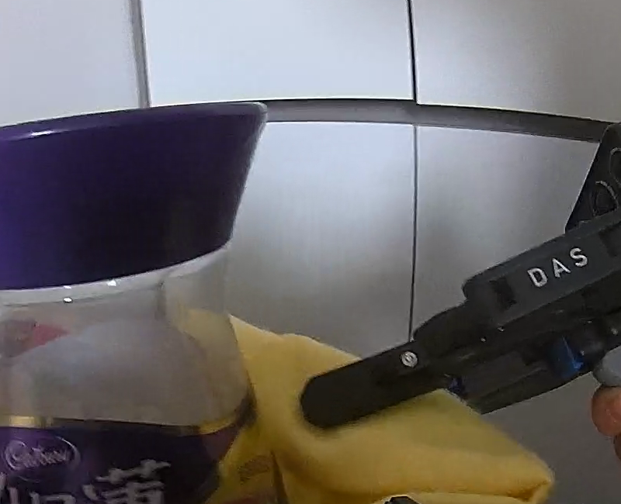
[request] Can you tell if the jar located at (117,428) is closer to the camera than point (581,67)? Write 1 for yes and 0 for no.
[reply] 1
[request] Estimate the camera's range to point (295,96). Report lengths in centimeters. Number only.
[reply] 69.9
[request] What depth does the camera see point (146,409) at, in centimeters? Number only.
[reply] 12.7
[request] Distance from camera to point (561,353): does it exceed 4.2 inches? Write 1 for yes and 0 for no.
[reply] 1
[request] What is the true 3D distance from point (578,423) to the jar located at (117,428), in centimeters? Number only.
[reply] 70.6
